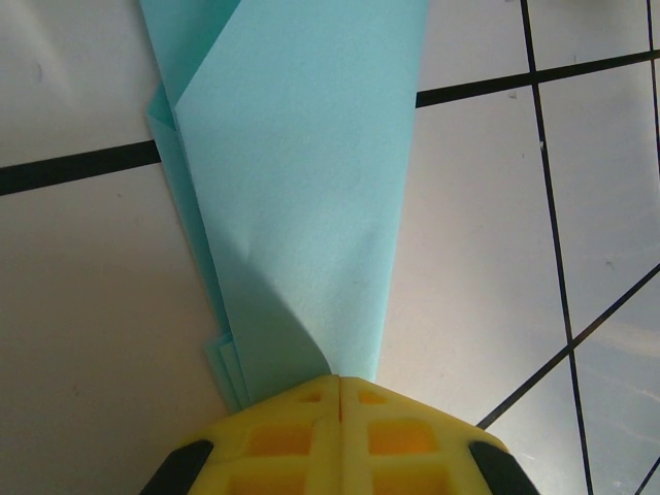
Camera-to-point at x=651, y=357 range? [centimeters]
Approx. 20.0 cm.

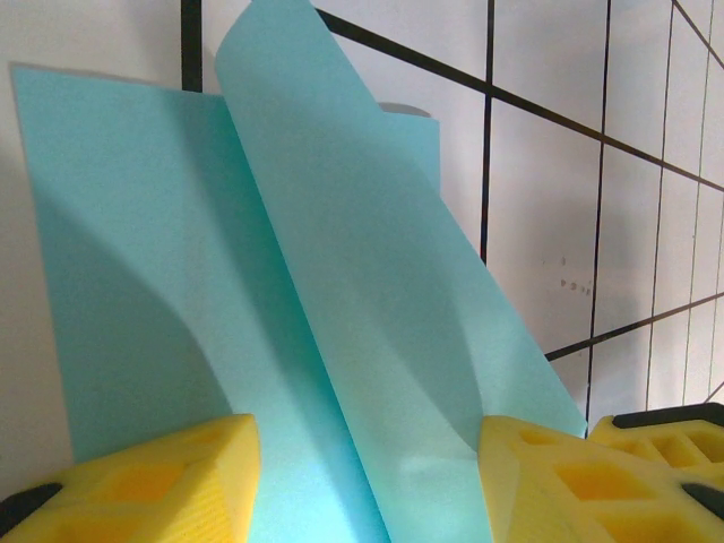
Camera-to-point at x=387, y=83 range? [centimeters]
Approx. 11.7 cm.

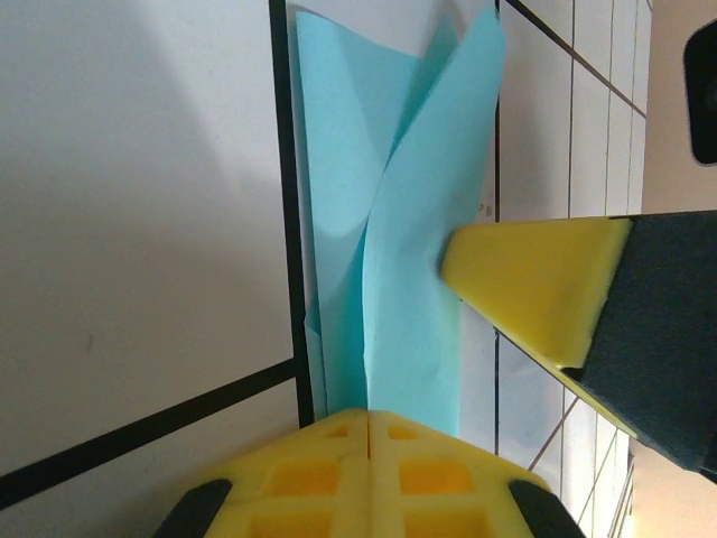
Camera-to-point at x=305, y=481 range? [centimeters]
Approx. 7.3 cm.

